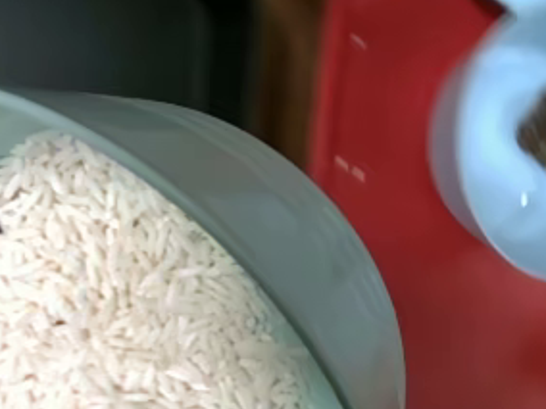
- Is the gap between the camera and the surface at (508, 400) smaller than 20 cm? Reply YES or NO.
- NO.
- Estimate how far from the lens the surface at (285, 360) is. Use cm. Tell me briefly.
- From the lens, the surface at (285, 360) is about 12.0 cm away.
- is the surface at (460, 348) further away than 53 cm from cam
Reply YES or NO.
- NO.
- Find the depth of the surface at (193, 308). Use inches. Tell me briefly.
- Relative to the camera, the surface at (193, 308) sits at a depth of 5.0 in.
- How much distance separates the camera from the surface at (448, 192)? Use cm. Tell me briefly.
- The surface at (448, 192) appears at a camera distance of 26.1 cm.
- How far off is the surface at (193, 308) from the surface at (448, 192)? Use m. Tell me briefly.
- The straight-line distance between the surface at (448, 192) and the surface at (193, 308) is 0.164 m.
